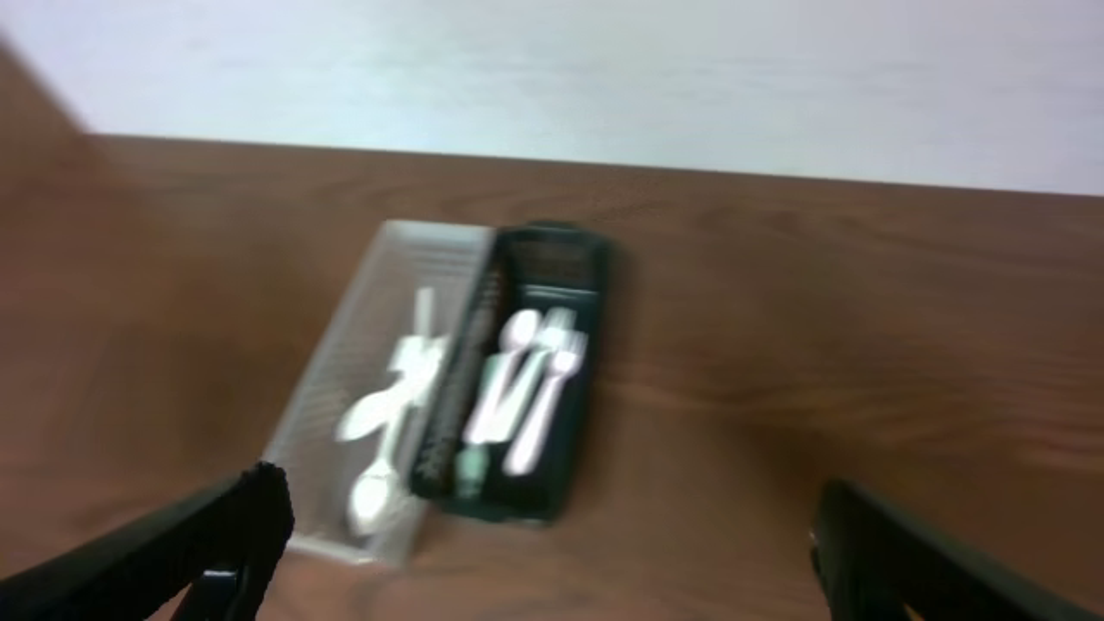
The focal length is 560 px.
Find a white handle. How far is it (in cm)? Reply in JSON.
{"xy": [523, 456], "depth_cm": 52.4}
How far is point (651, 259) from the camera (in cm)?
66.3
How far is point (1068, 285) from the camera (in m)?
0.57
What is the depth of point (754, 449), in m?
0.51
